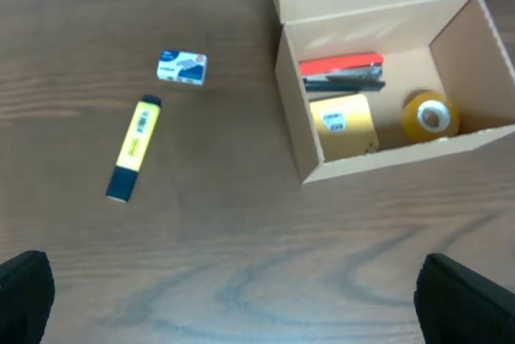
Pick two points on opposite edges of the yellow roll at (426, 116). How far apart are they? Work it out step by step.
Actual size ≈ 5.7 cm
Opposite edges: (403, 122), (457, 110)
Size in pixels = √((457 − 403)² + (122 − 110)²) = 55 px
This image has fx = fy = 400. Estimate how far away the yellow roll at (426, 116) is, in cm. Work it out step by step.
Distance from the camera = focal length × actual size ÷ size in pixels = 400 × 5.7 ÷ 55 = 41.5 cm
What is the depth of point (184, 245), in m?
0.406
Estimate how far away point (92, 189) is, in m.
0.423
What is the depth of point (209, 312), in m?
0.387
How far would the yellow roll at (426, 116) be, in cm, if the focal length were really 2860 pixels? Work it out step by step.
Distance from the camera = focal length × actual size ÷ size in pixels = 2860 × 5.7 ÷ 55 = 296.4 cm
